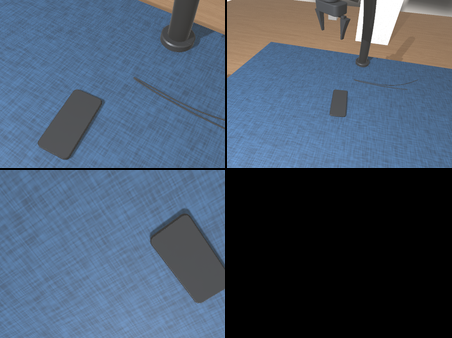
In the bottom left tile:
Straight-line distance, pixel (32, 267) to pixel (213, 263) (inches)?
12 inches
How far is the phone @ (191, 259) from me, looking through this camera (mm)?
394 millimeters
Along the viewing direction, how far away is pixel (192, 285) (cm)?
41 centimeters
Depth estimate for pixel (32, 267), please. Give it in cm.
43 centimeters
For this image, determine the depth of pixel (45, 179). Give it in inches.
15 inches
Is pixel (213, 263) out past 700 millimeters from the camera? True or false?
false
